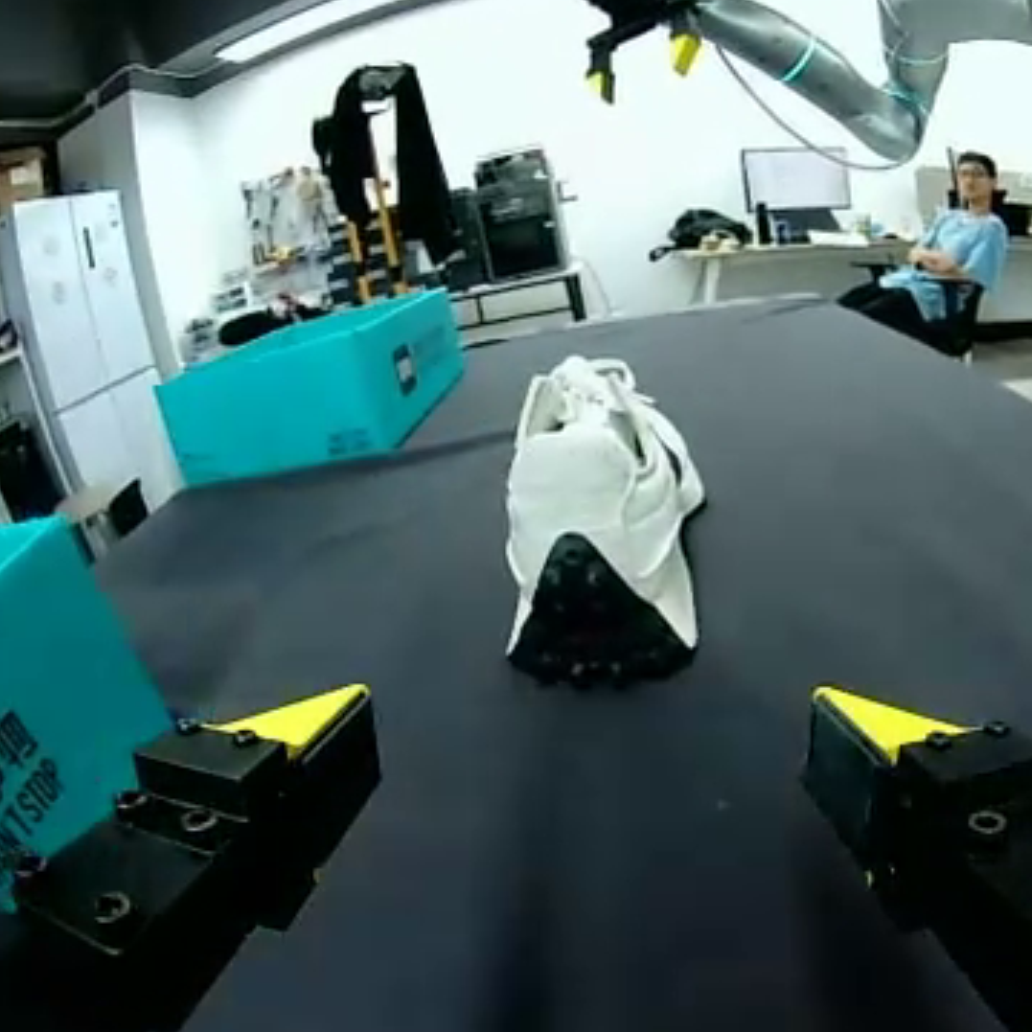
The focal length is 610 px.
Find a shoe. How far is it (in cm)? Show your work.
Location: (605, 490)
Edge pixels: (511, 519), (683, 525)
Size in pixels = √((683 − 511)² + (525 − 519)²) = 172 px
Actual size ≈ 7.7 cm
Depth = focal length × actual size / size in pixels = 610 × 7.7 / 172 = 27.3 cm
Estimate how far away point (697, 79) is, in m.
2.81
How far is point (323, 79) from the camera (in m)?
2.82
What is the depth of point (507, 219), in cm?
275.9
